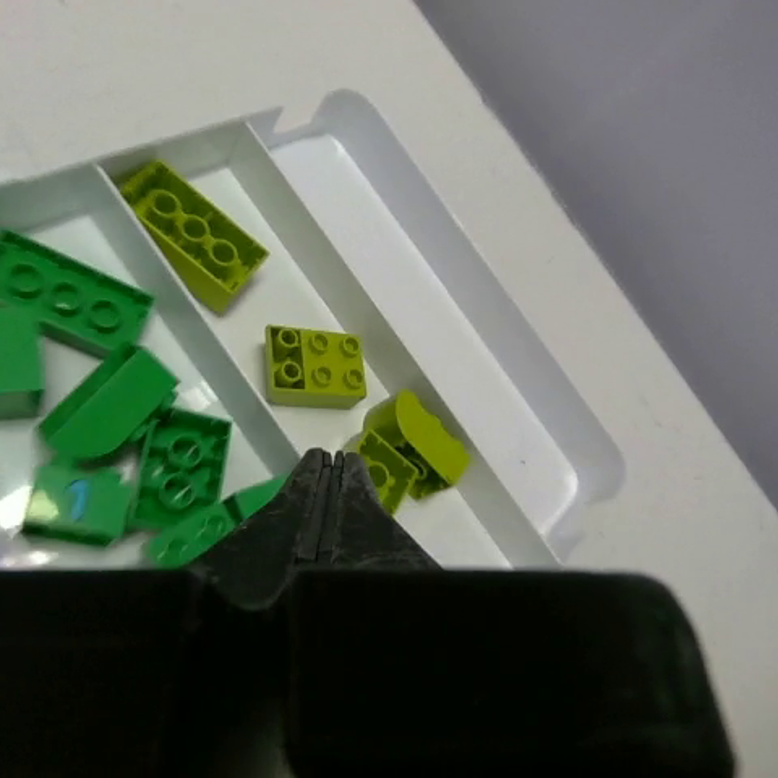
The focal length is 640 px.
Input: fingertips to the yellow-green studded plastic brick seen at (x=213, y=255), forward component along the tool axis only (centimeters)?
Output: 15.2 centimeters
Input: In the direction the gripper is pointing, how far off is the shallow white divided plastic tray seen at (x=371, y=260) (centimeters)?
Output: 20.2 centimeters
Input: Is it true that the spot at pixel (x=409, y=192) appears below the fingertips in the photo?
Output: no
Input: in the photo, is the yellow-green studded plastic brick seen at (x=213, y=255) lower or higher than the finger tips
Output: higher
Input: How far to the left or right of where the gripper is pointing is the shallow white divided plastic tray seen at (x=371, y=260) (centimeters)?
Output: right 1.2 centimeters
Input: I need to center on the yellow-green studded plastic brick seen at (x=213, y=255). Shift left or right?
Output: left
